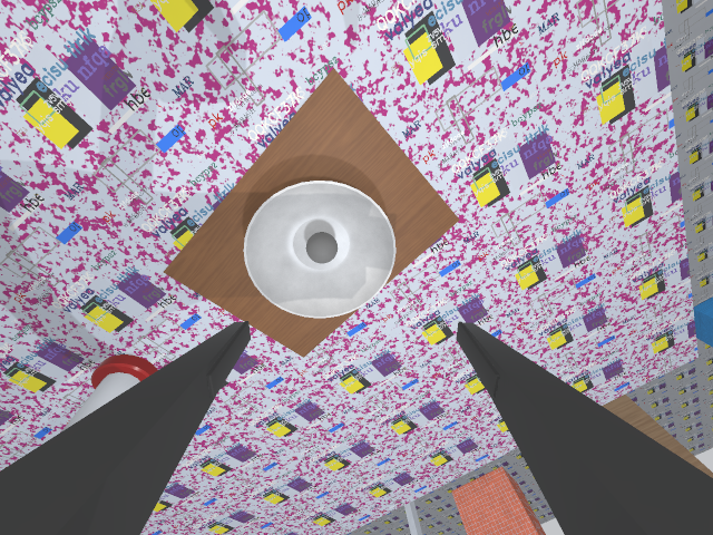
Taken left-right from the claw, point (106,106) is located twenty-seven centimetres left.
Aligning the TCP with the bowl located at (289,259) requires a shift to the left.
Measured in the wrist cam image, point (106,106)'s vertical distance from the end effector's aim line is fourteen centimetres up.
Measured along the approach axis, the fingertips are short of the ball located at (321,247) by twenty-four centimetres.
You point straight at point (276,79) after moving nine centimetres left and seventeen centimetres up.
The gripper's remaining advance to be level with the bowl located at (289,259) is twenty-eight centimetres.
